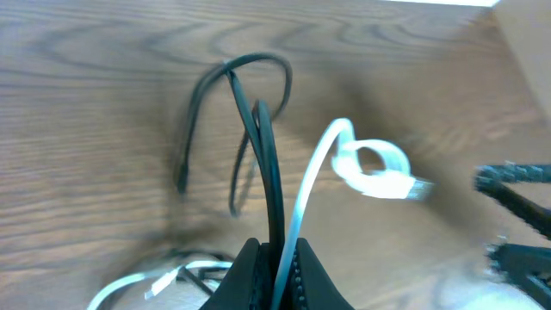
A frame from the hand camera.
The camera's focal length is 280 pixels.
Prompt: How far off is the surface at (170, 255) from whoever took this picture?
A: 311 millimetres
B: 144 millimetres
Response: A: 311 millimetres

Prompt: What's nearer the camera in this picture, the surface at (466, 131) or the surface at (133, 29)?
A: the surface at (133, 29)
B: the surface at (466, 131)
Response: A: the surface at (133, 29)

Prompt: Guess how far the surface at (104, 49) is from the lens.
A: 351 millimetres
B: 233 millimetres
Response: A: 351 millimetres

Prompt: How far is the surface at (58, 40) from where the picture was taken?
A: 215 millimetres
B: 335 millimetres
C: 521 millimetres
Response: B: 335 millimetres

